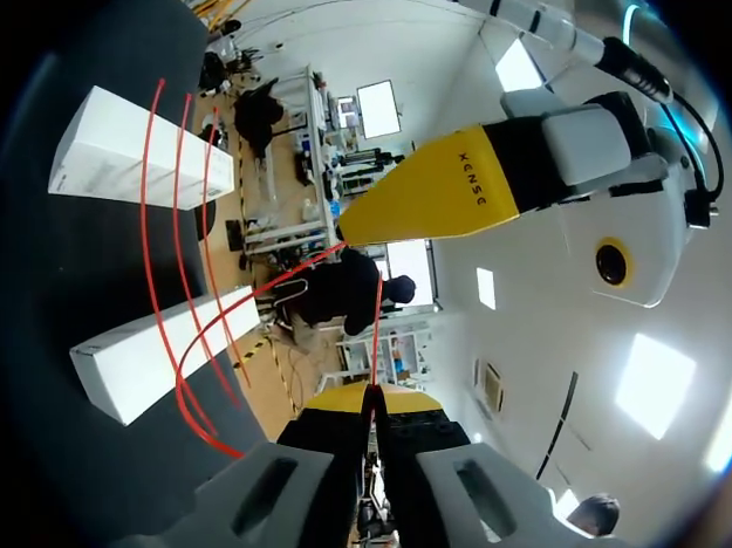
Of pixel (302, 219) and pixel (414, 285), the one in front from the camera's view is pixel (414, 285).
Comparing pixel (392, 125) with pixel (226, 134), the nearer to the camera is pixel (226, 134).
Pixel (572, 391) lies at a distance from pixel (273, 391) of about 8.8 feet.
